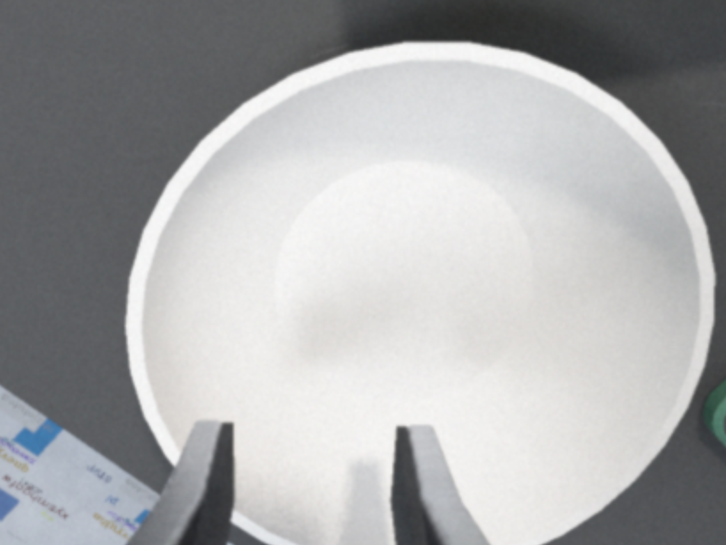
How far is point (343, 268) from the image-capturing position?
18.0cm

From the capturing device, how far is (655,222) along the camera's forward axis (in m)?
0.156

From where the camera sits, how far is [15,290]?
0.181 m

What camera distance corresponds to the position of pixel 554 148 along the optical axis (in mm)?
158

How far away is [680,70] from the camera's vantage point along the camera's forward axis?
0.562 ft

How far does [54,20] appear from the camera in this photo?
0.515 feet

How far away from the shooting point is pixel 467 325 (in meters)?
0.189

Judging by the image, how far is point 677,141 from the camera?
0.178 meters
